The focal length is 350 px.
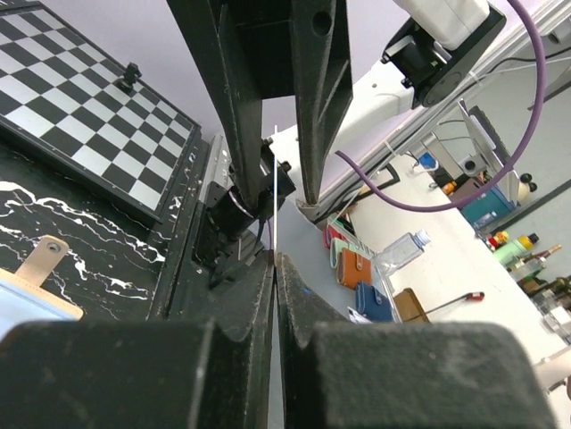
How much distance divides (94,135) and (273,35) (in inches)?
13.60

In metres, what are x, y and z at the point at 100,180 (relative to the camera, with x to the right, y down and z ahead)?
(-0.203, -0.041, 0.395)

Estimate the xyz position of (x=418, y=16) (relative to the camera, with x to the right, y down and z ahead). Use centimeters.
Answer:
(13.9, -20.0, 34.4)

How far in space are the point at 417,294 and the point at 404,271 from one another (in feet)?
0.753

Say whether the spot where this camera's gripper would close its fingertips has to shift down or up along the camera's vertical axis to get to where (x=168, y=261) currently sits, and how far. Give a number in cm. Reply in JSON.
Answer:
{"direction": "down", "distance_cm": 3.5}

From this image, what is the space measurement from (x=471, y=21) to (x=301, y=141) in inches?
13.36

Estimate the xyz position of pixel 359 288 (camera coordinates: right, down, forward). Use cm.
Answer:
(16.8, 14.8, 73.2)

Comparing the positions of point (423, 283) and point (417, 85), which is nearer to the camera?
point (417, 85)

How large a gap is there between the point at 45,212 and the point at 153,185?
14.0 centimetres

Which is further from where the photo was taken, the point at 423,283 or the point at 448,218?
the point at 448,218

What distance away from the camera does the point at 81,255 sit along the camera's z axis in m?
0.343

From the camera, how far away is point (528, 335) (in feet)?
6.327

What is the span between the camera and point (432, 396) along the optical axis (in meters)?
0.030

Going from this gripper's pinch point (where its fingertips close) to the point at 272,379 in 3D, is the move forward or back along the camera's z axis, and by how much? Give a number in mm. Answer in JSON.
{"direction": "back", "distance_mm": 51}

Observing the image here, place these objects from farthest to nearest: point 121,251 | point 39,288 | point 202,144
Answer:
point 202,144 > point 121,251 > point 39,288

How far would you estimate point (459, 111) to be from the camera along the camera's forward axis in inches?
27.62

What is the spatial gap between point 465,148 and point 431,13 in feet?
1.810

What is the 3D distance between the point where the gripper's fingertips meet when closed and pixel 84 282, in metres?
0.256

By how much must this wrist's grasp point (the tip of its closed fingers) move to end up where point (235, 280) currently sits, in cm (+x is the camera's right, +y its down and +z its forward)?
(-5.8, 6.9, 33.8)

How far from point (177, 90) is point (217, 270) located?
409mm

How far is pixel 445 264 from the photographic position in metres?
2.501

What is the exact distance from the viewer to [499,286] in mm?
2188

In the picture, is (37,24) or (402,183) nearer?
(37,24)

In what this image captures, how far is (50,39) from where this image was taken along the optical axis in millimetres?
505

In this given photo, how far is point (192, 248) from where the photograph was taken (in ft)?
1.537

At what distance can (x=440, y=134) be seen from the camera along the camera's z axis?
0.762 m

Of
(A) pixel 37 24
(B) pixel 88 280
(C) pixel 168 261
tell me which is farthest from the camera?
(A) pixel 37 24
